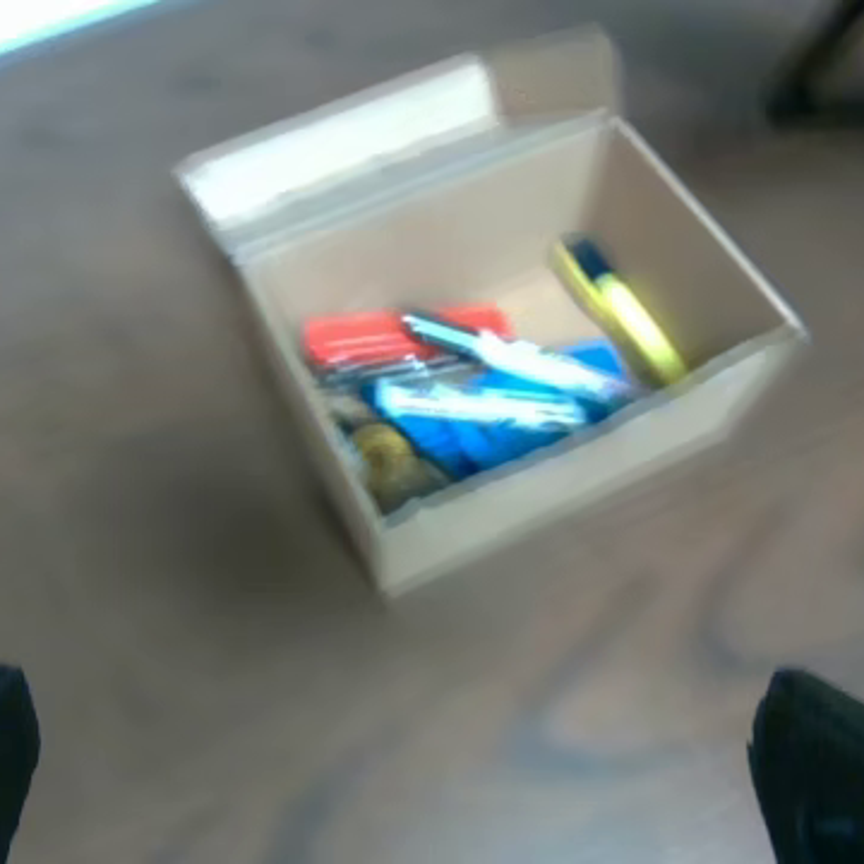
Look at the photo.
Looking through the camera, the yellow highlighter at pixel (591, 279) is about 16.4 inches away.
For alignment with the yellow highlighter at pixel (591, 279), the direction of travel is right.
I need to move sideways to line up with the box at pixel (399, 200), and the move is 0.2 inches right.
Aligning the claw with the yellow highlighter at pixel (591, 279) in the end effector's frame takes 4.3 inches right and 1.5 inches down.
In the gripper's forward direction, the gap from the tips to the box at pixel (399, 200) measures 11.1 inches.
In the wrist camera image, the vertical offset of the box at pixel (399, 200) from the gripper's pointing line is 0.5 inches up.
